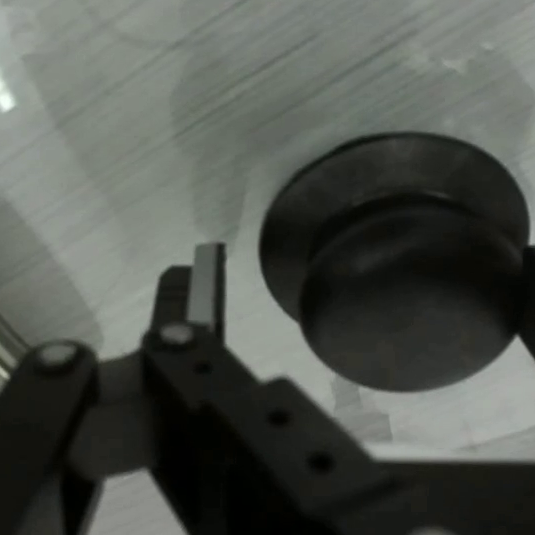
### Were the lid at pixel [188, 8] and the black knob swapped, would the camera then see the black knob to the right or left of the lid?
left

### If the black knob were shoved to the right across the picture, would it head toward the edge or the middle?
the edge

